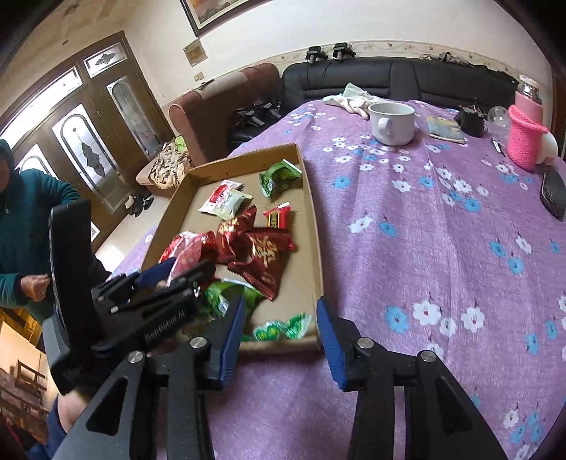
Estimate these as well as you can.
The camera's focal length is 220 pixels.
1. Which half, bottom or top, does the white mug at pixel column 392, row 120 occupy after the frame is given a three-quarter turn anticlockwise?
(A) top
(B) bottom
(B) bottom
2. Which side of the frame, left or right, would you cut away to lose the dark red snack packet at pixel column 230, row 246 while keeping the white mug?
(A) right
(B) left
(B) left
